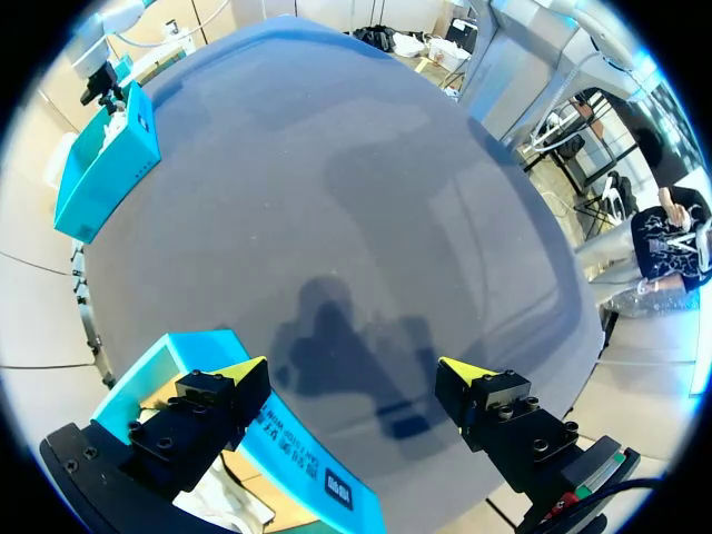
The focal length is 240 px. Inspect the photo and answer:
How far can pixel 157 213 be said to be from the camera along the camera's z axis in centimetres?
31.8

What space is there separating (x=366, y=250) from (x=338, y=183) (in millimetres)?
118

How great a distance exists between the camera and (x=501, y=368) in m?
0.31

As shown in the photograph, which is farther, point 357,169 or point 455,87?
point 455,87

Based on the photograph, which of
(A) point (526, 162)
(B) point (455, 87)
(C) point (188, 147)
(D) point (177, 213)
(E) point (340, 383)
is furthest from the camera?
(A) point (526, 162)

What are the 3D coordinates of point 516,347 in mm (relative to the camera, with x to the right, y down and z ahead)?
(281, 131, 322)

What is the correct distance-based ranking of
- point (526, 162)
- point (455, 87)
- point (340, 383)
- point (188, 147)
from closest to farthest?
point (340, 383)
point (188, 147)
point (455, 87)
point (526, 162)

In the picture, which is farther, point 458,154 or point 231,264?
point 458,154

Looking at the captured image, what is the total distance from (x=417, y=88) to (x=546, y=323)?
581 millimetres

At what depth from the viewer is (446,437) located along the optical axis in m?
0.29

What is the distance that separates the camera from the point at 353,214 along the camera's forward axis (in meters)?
0.34

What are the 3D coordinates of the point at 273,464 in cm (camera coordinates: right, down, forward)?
(-7.7, 18.2, 15.7)

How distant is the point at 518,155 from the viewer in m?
1.35

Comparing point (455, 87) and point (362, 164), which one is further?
point (455, 87)

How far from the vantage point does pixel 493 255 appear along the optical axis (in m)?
0.35

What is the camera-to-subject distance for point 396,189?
0.35m

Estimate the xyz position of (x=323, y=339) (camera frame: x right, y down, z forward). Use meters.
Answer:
(-0.042, 0.091, 0.305)

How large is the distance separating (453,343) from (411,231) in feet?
0.59

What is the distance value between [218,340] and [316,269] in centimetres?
16.3

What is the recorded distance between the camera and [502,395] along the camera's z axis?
0.06 m

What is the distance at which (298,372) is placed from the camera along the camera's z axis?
0.29 m

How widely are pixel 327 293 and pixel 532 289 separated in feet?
1.20

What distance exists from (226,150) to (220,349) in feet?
1.14
